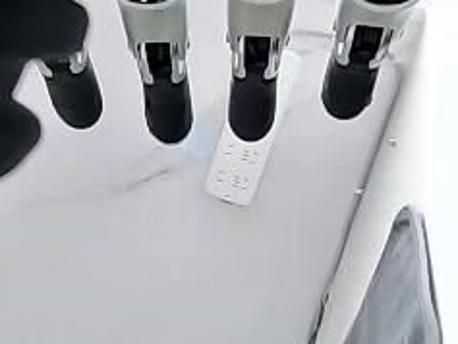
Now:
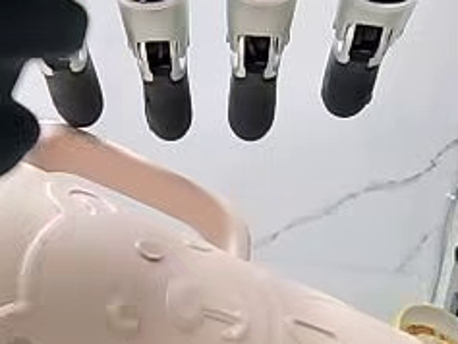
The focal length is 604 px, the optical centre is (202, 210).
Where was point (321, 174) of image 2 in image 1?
out of view
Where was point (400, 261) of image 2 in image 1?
out of view
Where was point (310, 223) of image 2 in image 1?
out of view
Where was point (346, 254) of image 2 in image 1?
out of view
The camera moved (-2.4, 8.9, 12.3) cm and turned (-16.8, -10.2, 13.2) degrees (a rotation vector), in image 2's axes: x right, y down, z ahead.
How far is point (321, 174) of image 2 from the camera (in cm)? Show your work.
Same point in image 1: out of view, so can't triangulate
Depth by eye ≈ 87.9 cm
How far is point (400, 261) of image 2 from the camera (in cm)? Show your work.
Same point in image 1: out of view, so can't triangulate
Depth by eye ≈ 93.3 cm
